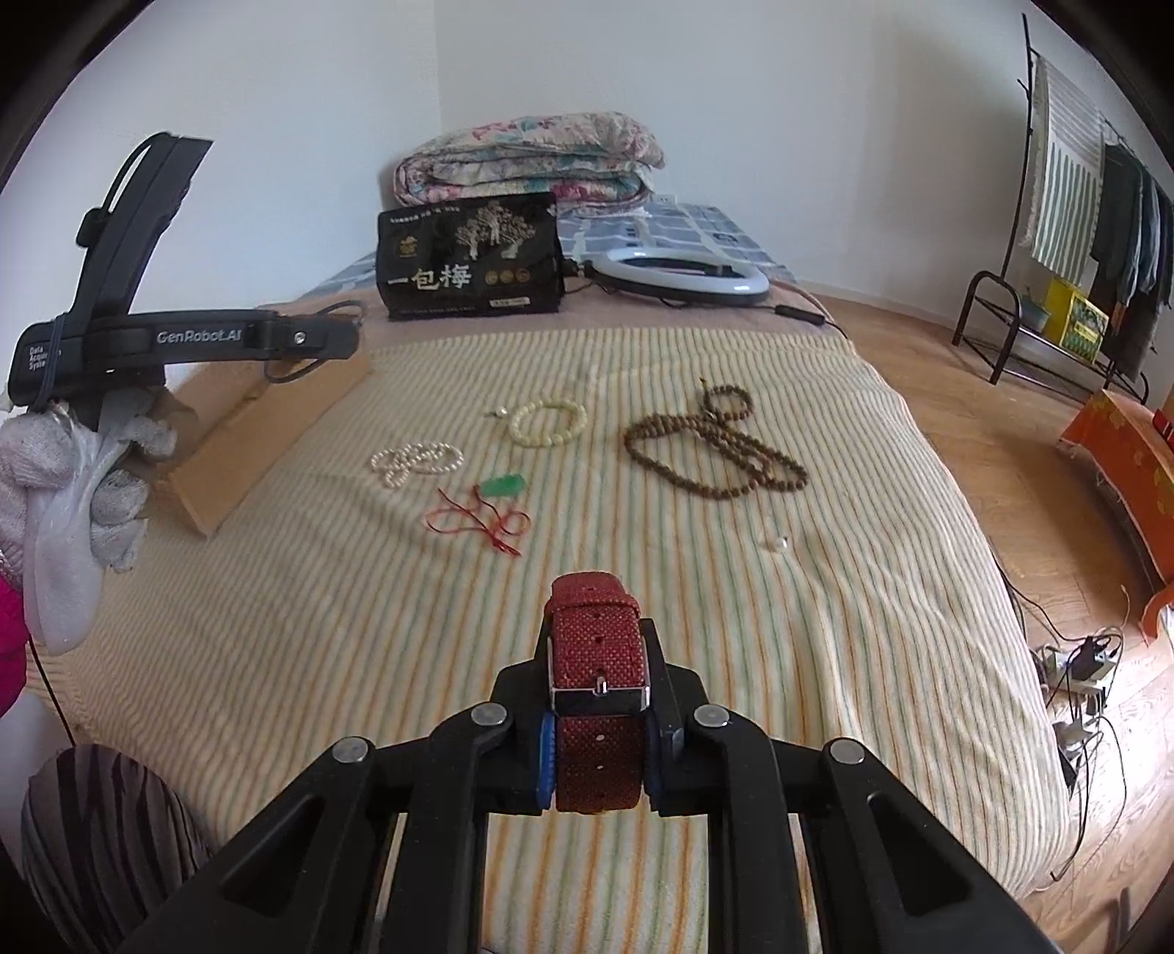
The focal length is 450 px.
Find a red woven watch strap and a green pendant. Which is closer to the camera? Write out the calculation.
Red woven watch strap: at (595, 639), depth ≈ 8.7 cm
Green pendant: at (503, 485), depth ≈ 28.9 cm
Depths: 8.7 < 28.9
Closer to the camera: red woven watch strap
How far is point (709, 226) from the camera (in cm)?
103.4
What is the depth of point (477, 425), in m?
0.336
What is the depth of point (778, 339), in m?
0.440
